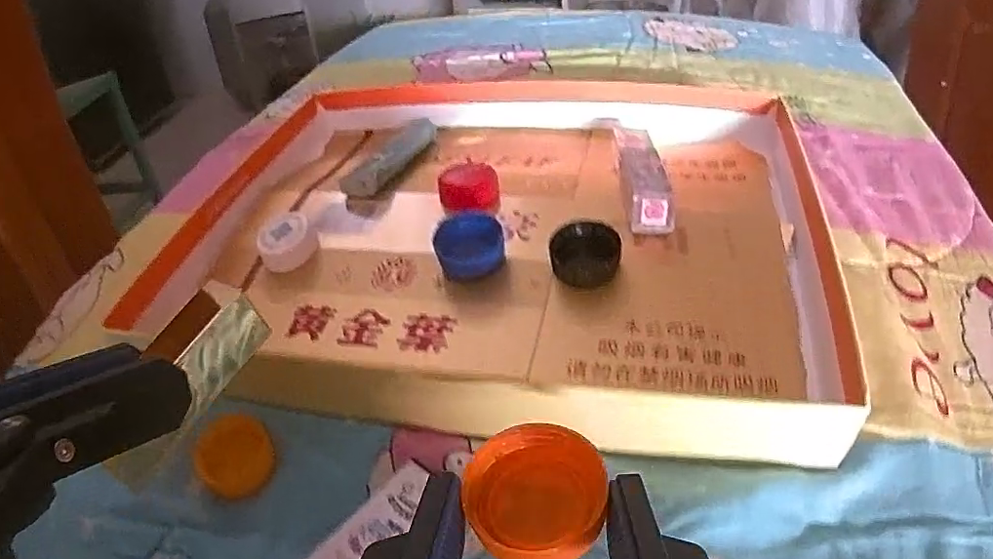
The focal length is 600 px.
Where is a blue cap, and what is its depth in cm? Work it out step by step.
Location: (466, 241)
Opposite edges: (434, 252), (503, 238)
Size in the image = √((503 − 434)² + (252 − 238)²) = 70 px
True size ≈ 3.0 cm
Distance = focal length × true size ÷ size in the image = 600 × 3.0 ÷ 70 = 25.7 cm
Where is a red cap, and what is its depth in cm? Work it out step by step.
Location: (466, 187)
Opposite edges: (438, 186), (498, 186)
Size in the image = 498 − 438 = 60 px
True size ≈ 3.0 cm
Distance = focal length × true size ÷ size in the image = 600 × 3.0 ÷ 60 = 30.0 cm
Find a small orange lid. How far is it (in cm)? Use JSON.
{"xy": [234, 452], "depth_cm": 19.4}
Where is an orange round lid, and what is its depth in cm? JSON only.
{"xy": [532, 496], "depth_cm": 12.0}
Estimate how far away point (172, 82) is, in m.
2.351
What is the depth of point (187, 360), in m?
0.134
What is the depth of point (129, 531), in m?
0.179
